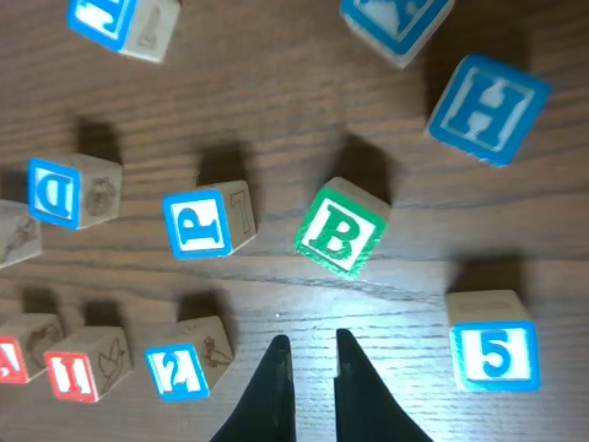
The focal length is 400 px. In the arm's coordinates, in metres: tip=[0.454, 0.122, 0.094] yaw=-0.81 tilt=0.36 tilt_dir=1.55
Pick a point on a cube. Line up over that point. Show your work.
Cube: at (345, 222)
Going straight down, the gripper lands at: (347, 275)
Error right in the image ≈ -0.001 m
Error up in the image ≈ 0.022 m
Image right, in the arm's axes = (cos(yaw), sin(yaw)) = (cos(-0.81), sin(-0.81)) = (0.689, -0.724)
Image up, in the arm's axes = (-sin(yaw), cos(yaw)) = (0.724, 0.689)
Move = error right · image right + error up · image up = -0.001 · (0.689, -0.724) + 0.022 · (0.724, 0.689) = (0.015, 0.016) m
Target = tip + move = (0.454, 0.122) + (0.015, 0.016) = (0.469, 0.138) m
Length of the move = √(0.015² + 0.016²) = 0.022 m
Already lined up (within 0.02 m)? 0.022 ≥ 0.02, so no
